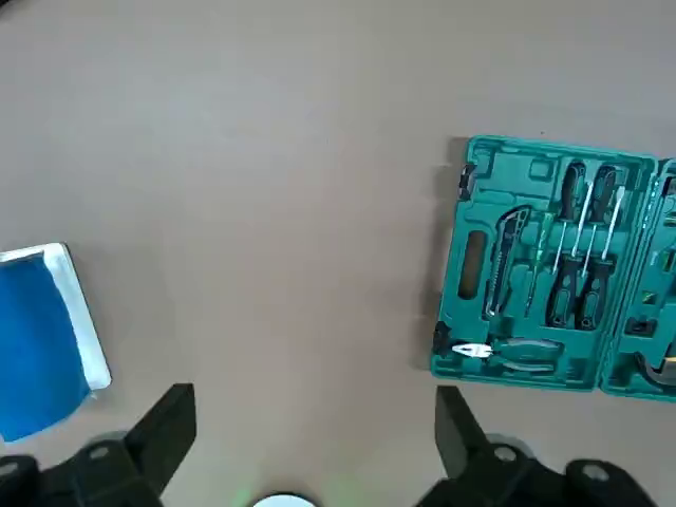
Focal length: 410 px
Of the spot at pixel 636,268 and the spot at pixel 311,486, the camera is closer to the spot at pixel 636,268.
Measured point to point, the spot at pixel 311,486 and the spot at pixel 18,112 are 28.6 inches apart.
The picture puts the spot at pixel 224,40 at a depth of 21.4 inches.
